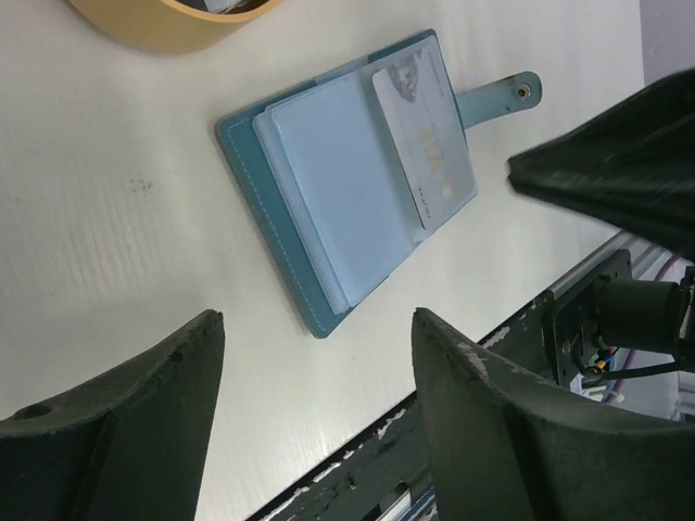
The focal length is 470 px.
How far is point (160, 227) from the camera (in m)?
0.17
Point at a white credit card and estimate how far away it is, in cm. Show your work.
Location: (415, 97)
Edge pixels: (403, 56), (454, 211)
Span in the image = √((454 − 403)² + (211 − 56)²) = 163 px
Real span ≈ 8.9 cm
Depth = focal length × real span / span in the image = 470 × 8.9 / 163 = 25.7 cm
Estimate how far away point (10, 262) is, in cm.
13.9
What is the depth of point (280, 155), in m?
0.19
